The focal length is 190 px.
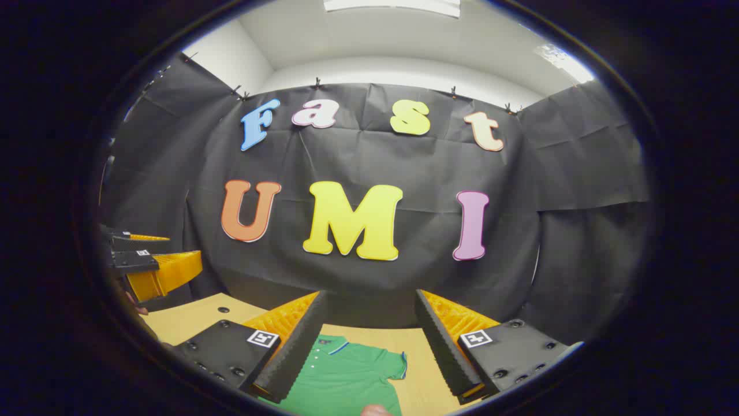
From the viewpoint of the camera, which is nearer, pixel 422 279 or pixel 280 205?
pixel 422 279

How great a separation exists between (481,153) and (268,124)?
1.070m

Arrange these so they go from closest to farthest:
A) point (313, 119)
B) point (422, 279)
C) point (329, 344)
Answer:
point (329, 344)
point (422, 279)
point (313, 119)

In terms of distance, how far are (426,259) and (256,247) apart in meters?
0.672

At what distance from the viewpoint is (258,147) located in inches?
27.77

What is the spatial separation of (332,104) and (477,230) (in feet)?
3.170

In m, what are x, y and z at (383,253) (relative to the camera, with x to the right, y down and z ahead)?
(0.048, 0.164, 0.647)

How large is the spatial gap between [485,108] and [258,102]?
139.2 centimetres

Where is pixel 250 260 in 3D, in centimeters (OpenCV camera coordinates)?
(-49.5, 22.4, 62.1)

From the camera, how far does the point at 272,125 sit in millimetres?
731

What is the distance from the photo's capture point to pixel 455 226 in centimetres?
65.2

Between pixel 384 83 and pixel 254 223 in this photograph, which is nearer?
pixel 254 223

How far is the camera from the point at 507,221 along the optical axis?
2.120 feet

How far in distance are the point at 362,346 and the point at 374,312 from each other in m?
0.170

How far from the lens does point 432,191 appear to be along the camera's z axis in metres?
0.696

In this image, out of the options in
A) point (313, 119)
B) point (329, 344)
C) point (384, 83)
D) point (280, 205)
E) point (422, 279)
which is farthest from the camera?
point (384, 83)

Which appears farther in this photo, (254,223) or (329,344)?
(254,223)

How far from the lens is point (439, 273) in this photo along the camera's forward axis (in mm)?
628

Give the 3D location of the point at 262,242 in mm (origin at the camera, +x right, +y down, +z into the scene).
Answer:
(-434, 133, 644)

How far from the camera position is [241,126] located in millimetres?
715

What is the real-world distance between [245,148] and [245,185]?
230mm

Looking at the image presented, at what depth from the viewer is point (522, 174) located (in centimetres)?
67.5

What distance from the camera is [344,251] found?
0.650 m
